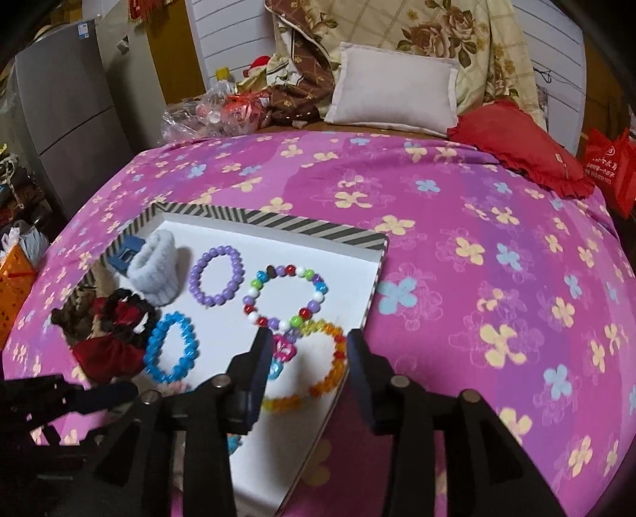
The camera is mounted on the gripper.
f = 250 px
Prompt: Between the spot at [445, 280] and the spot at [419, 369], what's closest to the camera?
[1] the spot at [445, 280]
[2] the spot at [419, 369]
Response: 2

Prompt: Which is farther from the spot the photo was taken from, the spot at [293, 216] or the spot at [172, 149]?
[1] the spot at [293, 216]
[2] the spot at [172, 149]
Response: 2

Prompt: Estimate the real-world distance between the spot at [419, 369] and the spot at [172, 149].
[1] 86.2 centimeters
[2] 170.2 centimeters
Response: 1

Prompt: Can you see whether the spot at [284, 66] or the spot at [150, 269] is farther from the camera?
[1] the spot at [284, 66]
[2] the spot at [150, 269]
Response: 1

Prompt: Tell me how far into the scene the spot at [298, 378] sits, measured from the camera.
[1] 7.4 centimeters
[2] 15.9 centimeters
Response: 2

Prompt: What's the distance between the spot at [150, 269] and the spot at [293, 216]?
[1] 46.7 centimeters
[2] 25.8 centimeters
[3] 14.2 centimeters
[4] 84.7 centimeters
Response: 3

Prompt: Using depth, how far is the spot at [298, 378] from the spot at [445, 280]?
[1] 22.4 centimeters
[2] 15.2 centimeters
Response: 2

